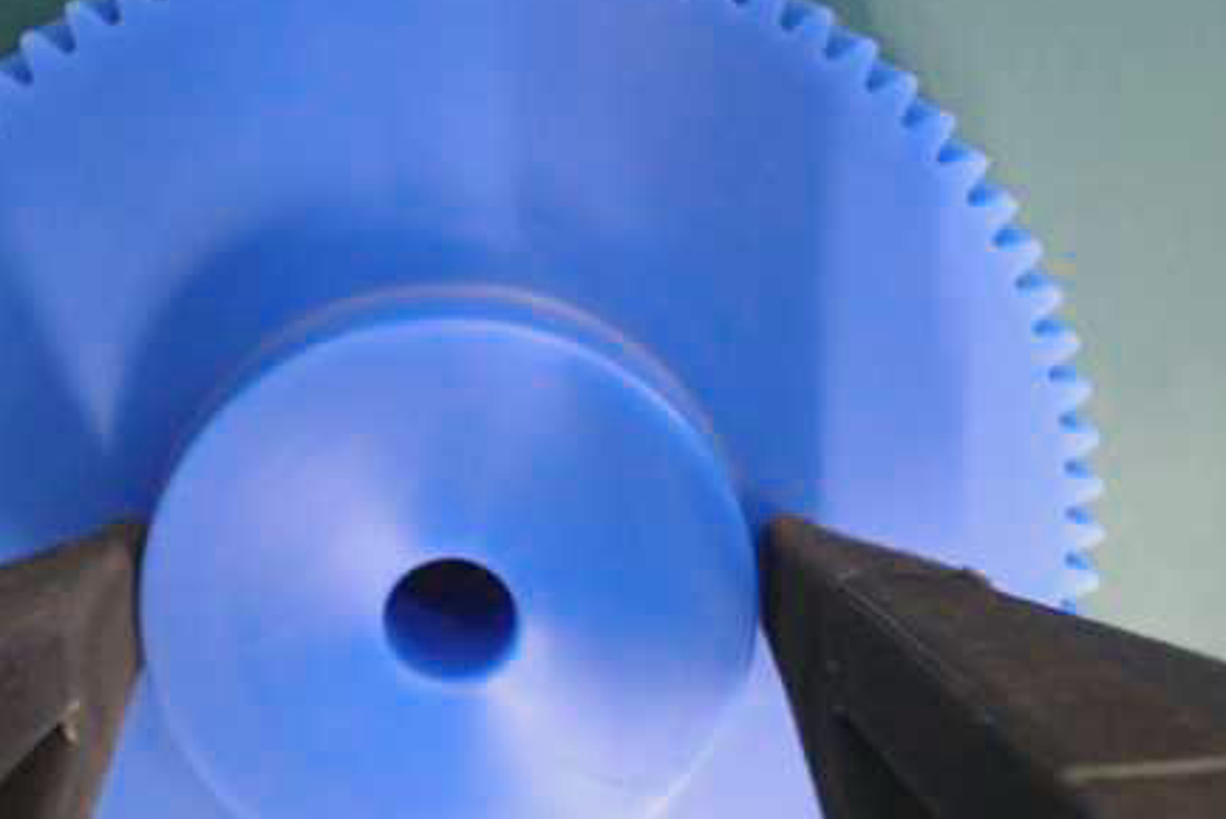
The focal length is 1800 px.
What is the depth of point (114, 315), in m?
0.156
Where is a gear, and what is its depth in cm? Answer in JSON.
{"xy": [454, 267], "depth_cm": 15.5}
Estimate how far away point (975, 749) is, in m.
0.112
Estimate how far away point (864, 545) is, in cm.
14.8
